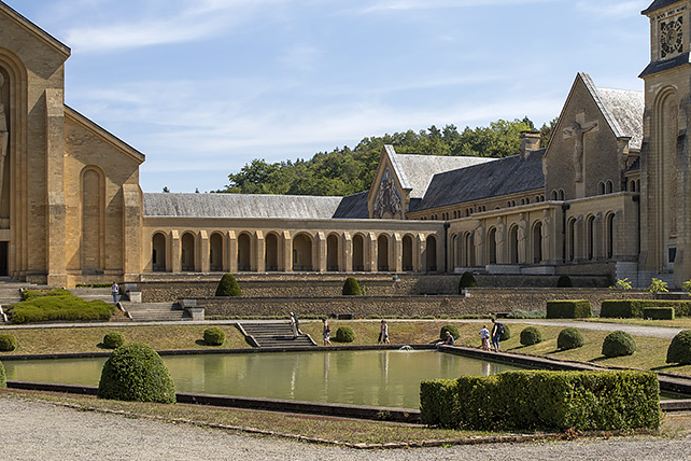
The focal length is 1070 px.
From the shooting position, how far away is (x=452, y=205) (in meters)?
75.3

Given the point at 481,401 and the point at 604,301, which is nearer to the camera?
the point at 481,401

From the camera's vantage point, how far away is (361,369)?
29.7 meters

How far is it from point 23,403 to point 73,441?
4.82 metres

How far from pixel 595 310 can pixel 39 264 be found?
25.8 metres

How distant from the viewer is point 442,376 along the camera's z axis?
28350mm

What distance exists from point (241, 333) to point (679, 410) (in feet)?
74.2

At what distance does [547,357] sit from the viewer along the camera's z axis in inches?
1237

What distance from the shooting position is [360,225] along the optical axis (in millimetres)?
68584

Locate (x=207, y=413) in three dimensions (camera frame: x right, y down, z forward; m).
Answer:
(-2.02, 2.67, 15.86)

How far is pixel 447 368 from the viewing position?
3052cm

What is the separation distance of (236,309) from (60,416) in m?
28.6

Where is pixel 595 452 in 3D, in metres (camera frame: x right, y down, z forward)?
(2.91, 2.58, 12.47)

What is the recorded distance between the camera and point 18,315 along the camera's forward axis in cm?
4029

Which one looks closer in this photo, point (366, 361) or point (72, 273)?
point (366, 361)

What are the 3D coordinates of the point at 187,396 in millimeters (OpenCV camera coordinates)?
(-2800, 2953, 19252)

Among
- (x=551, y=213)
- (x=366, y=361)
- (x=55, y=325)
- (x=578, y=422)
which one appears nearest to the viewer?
(x=578, y=422)

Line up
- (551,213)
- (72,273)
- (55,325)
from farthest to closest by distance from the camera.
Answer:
(551,213) → (72,273) → (55,325)

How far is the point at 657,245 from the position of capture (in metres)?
55.7

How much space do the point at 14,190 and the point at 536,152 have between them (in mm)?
34317

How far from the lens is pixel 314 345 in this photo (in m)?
37.8

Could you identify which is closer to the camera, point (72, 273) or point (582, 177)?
point (72, 273)

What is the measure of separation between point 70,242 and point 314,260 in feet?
68.7
